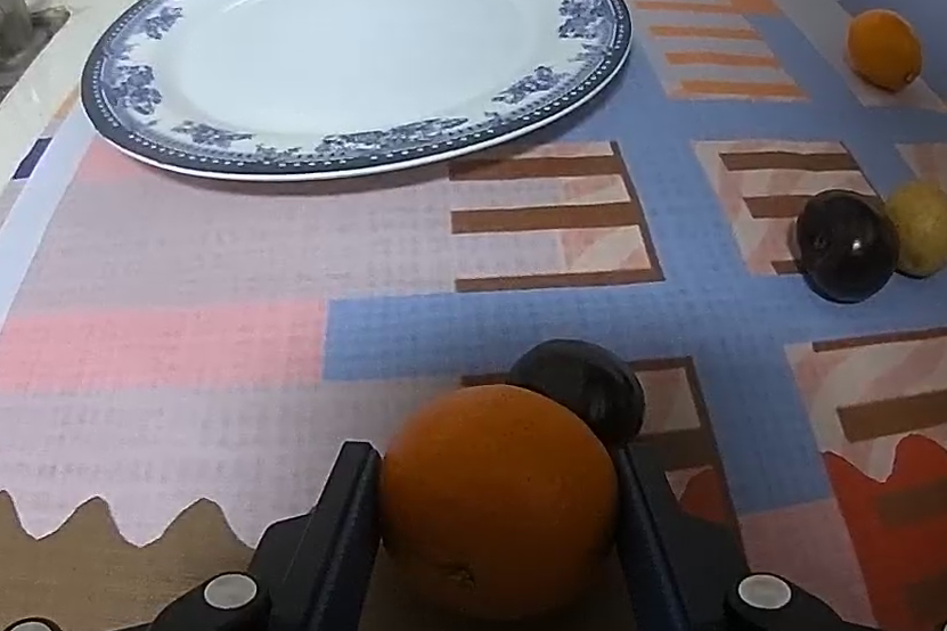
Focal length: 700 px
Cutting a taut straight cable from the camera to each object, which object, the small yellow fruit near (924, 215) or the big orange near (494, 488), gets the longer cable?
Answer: The small yellow fruit.
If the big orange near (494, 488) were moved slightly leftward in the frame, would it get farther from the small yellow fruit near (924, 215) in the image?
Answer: Yes.
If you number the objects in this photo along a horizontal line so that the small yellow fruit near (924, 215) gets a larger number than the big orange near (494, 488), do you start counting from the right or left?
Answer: Left.
